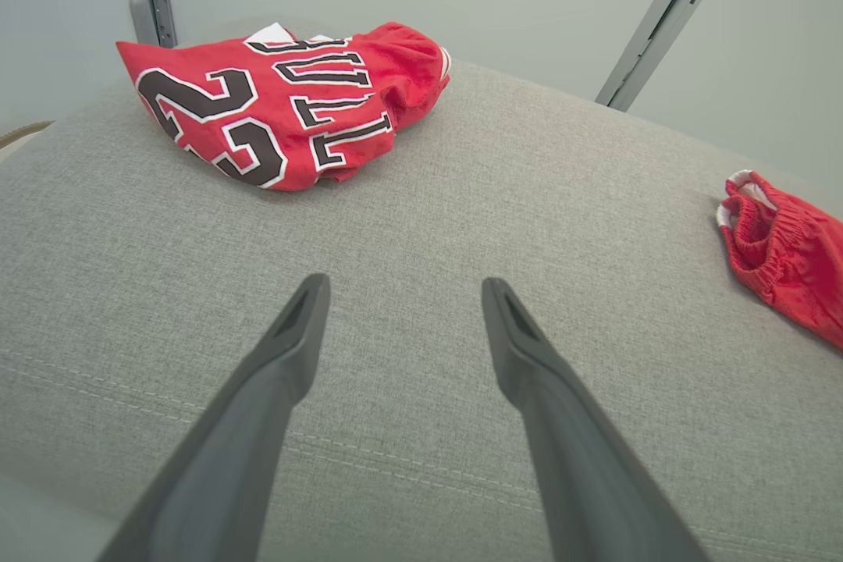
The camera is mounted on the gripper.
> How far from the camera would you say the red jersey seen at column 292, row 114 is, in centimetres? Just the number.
23
